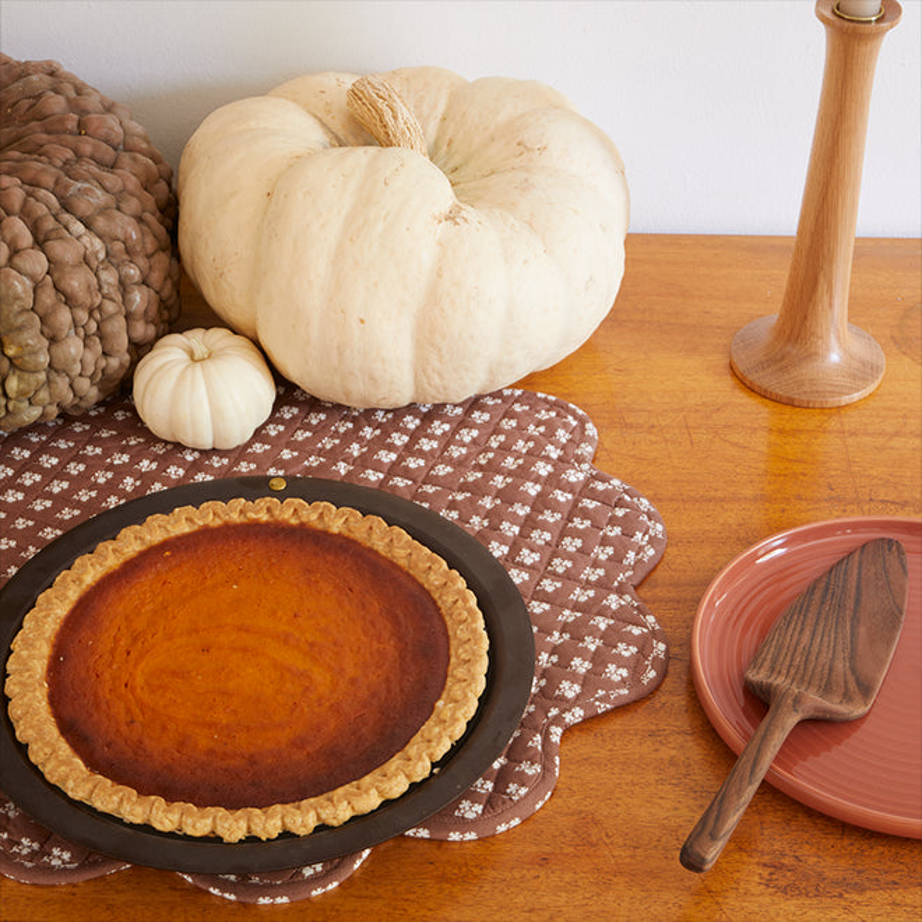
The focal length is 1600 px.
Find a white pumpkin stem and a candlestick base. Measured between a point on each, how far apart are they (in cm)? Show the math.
White pumpkin stem: at (384, 115), depth: about 95.1 cm
Candlestick base: at (806, 366), depth: about 100.2 cm
Gap across the image: about 29.9 cm
Depth gap = 100.2 - 95.1 = 5.1 cm
Distance = sqrt(gap across the image^2 + depth gap^2) = sqrt(29.9^2 + 5.1^2) = 30.3 cm
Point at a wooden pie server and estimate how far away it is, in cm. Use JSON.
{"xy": [813, 672], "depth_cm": 78.8}
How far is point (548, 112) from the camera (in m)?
0.986
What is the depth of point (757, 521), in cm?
91.6
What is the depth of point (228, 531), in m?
0.852
